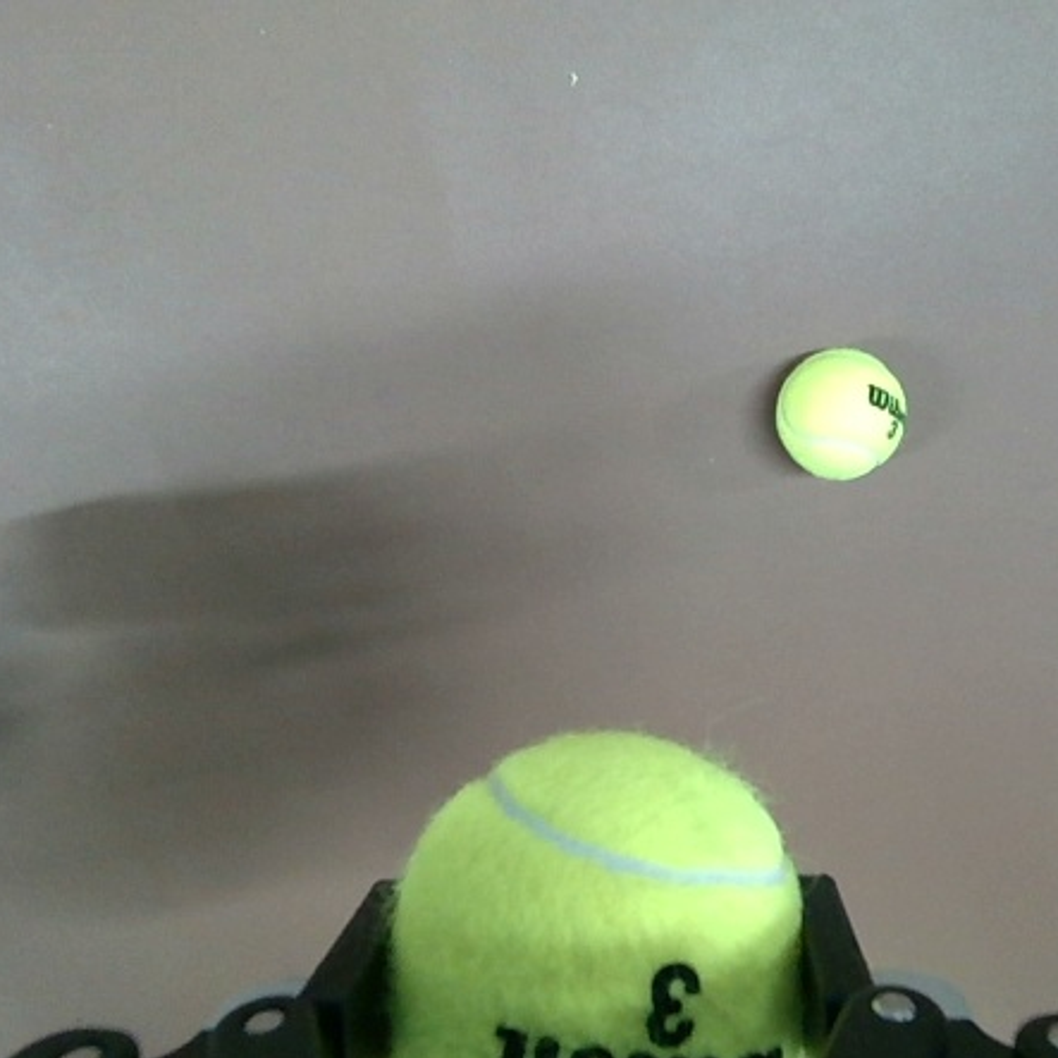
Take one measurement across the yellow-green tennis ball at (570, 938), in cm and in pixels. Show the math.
Real size ≈ 5.6 cm
Opposite edges: (392, 938), (798, 938)
Size in the image = 798 - 392 = 406 px
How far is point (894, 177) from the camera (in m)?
0.48
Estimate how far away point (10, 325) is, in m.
0.49
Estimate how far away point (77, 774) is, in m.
0.59
